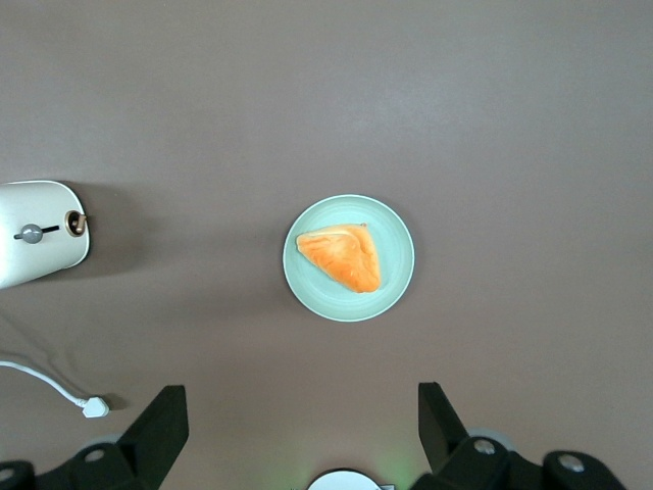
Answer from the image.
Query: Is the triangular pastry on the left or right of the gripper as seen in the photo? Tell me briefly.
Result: Hmm, right.
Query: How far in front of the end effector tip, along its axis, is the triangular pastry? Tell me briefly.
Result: Looks like 16.8in.
